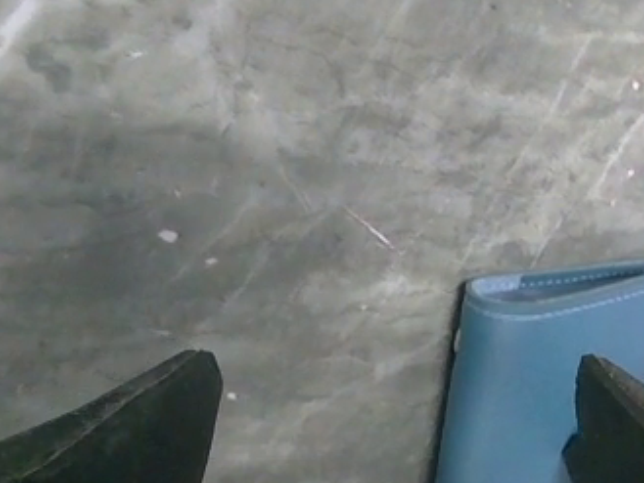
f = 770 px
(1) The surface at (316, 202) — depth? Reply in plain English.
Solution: Estimated at 17.1 cm.
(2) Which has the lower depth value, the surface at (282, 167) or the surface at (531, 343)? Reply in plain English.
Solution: Looks like the surface at (282, 167).
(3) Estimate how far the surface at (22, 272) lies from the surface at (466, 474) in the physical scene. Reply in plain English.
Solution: Best guess: 12.3 cm.
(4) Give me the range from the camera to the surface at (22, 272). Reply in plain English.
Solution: Maybe 15.3 cm.
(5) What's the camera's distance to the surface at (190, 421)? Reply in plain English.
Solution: I'd estimate 13.5 cm.
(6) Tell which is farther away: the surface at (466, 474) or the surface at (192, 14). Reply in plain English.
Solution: I think the surface at (466, 474).
